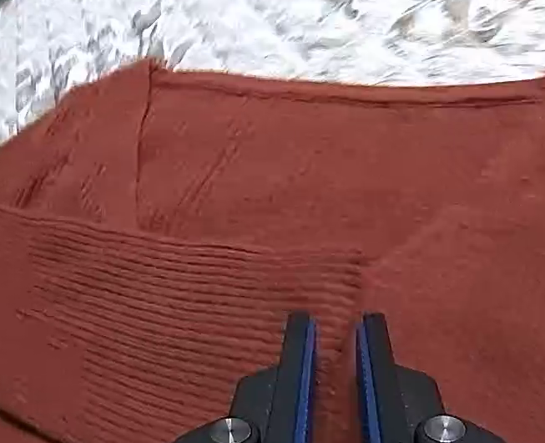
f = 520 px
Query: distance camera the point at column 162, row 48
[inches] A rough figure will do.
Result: about 10 in
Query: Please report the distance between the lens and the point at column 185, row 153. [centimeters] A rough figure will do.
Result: about 21 cm
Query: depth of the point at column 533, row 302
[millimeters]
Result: about 125 mm
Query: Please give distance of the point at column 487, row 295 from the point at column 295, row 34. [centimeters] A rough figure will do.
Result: about 16 cm
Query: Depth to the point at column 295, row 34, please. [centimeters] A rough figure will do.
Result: about 23 cm
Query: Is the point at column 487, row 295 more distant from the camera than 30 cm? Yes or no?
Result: no
